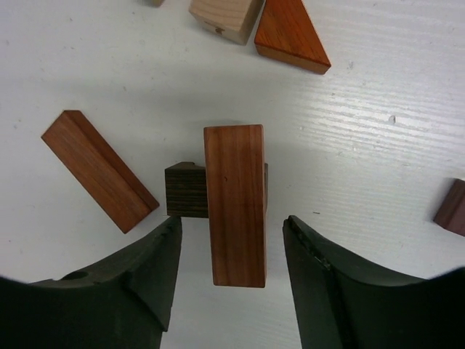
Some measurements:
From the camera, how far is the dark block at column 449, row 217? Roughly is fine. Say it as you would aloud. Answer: One hundred sixty-four millimetres.
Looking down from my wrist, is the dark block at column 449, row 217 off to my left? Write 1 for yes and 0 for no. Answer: 0
